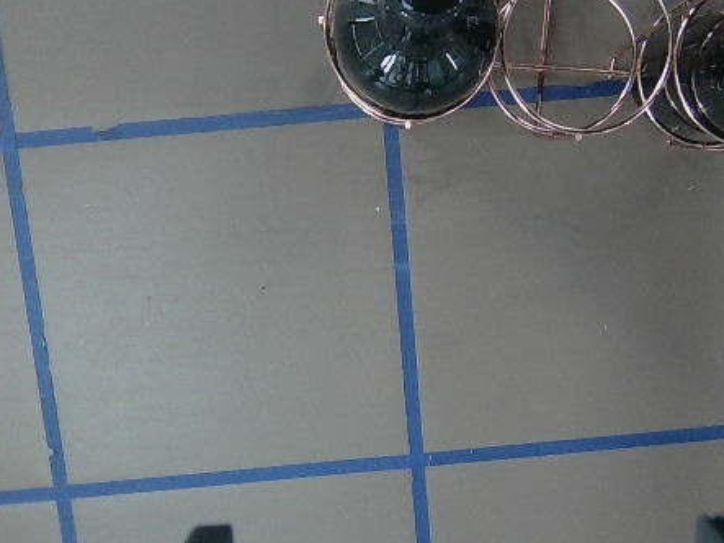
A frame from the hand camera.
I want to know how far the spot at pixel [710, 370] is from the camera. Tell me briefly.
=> 50.4 cm from the camera.
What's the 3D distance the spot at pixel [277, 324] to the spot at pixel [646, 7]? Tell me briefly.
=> Roughly 31.5 cm in a straight line.
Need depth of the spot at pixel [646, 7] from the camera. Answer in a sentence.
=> I'd estimate 46.5 cm.
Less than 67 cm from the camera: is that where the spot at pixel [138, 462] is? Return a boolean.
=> true
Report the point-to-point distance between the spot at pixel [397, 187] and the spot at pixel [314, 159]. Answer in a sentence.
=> The distance is about 5.7 cm.
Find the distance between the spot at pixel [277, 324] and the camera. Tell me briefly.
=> Depth: 51.0 cm.
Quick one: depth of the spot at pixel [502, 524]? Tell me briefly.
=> 53.0 cm, roughly.
